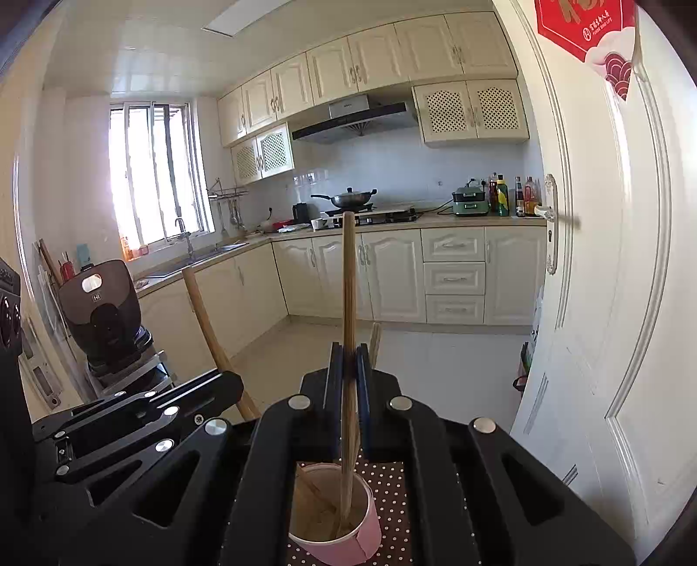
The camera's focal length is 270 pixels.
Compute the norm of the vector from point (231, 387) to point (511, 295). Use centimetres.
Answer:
164.0 cm
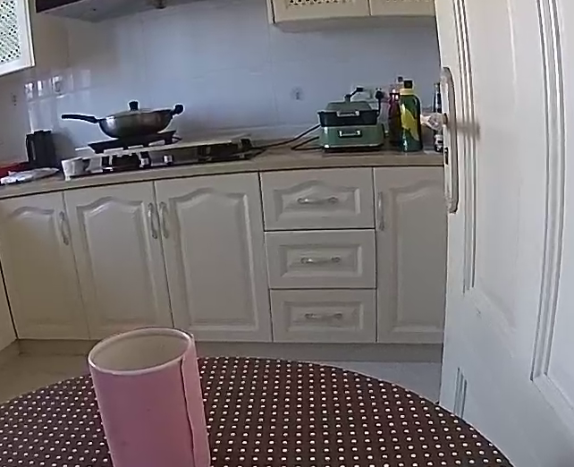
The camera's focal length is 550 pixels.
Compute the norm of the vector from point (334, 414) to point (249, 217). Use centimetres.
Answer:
146.0 cm
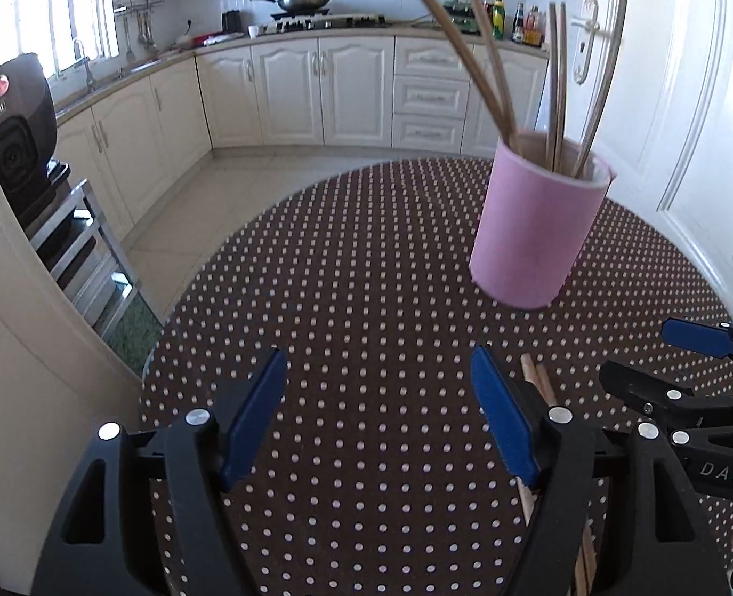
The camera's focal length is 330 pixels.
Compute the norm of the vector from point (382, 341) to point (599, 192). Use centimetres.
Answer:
16.3 cm
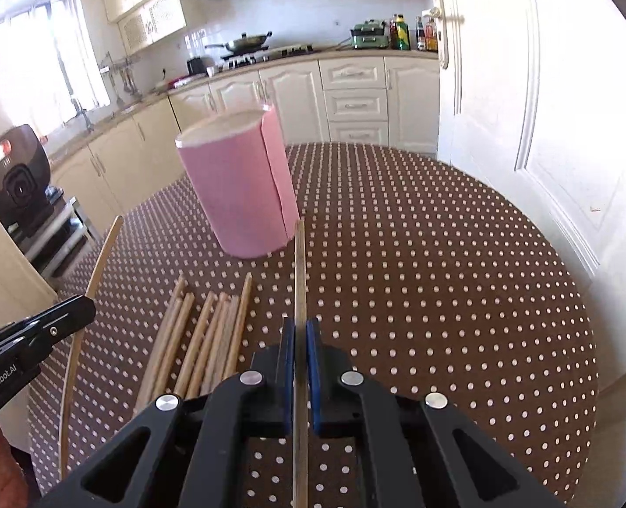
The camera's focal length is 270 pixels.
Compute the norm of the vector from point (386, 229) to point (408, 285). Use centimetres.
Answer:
6.4 cm
